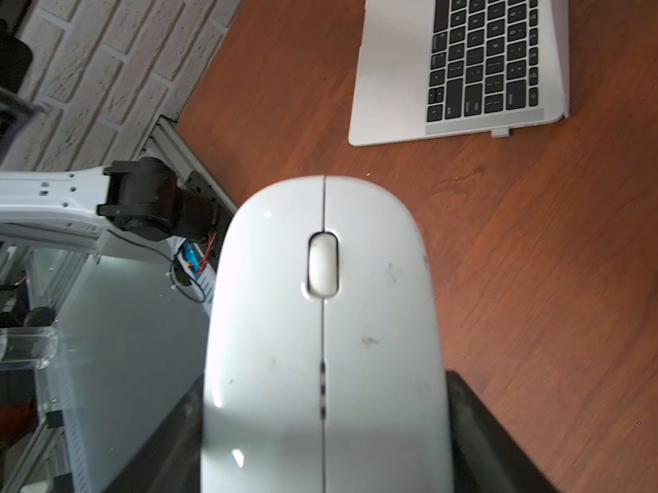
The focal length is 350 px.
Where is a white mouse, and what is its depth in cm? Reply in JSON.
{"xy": [326, 422], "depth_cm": 7.3}
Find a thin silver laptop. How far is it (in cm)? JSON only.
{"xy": [462, 67], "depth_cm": 36.2}
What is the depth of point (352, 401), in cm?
7.4
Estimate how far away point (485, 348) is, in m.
0.292
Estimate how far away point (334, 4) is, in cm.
51.2
